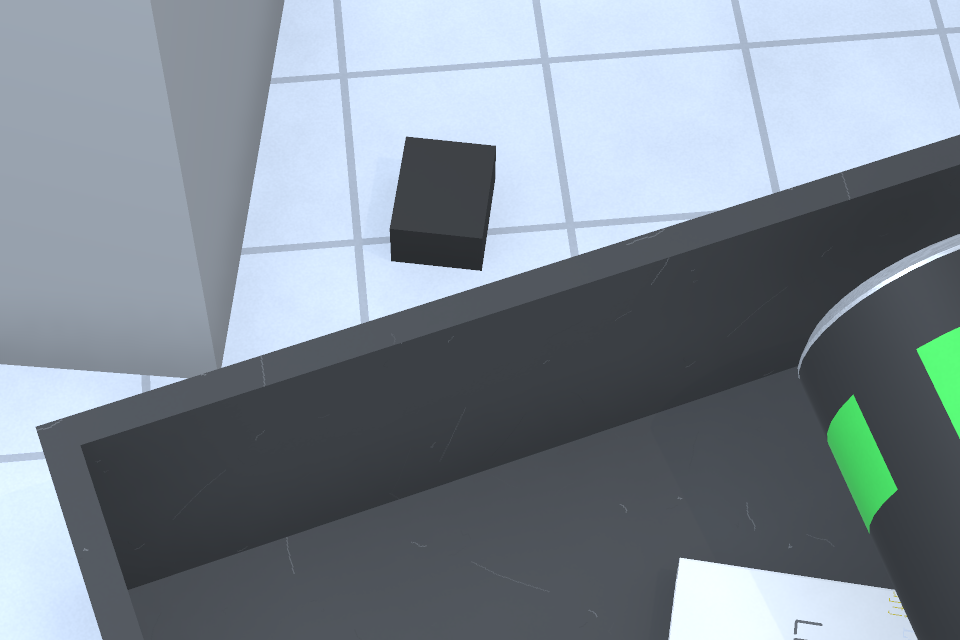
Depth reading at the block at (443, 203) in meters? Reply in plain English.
The distance between the camera and the block at (443, 203) comes out to 0.570 metres.
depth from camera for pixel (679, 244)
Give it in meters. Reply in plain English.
Looking through the camera, pixel (679, 244) is about 0.491 metres away.
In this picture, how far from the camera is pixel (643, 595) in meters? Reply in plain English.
The distance between the camera and pixel (643, 595) comes out to 0.523 metres.
